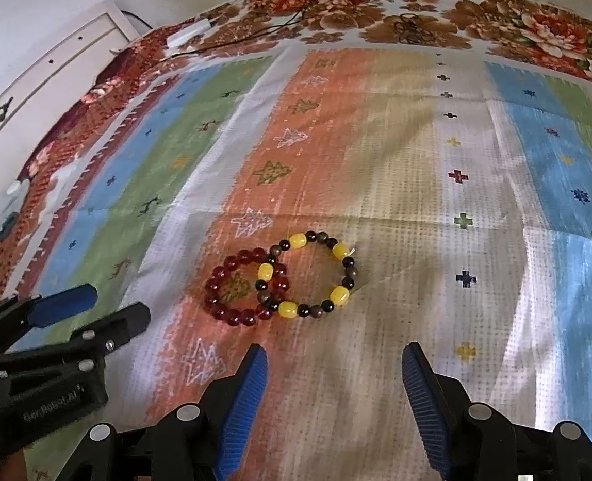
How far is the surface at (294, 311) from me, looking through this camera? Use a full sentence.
The image puts the surface at (294, 311) at a depth of 0.227 m.

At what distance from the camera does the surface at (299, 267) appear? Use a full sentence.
In this image, the depth of the surface at (299, 267) is roughly 0.259 m.

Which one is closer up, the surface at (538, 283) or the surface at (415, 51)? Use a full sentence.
Of the surface at (538, 283) and the surface at (415, 51), the shallower in depth is the surface at (538, 283).

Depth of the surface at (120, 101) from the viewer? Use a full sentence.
The image puts the surface at (120, 101) at a depth of 0.642 m.

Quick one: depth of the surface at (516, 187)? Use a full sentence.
Along the camera's viewing axis, the surface at (516, 187) is 0.251 m out.

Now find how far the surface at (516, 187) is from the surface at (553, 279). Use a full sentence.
The distance of the surface at (553, 279) from the surface at (516, 187) is about 0.102 m.

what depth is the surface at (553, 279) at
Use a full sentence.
Relative to the camera, the surface at (553, 279) sits at a depth of 0.192 m.

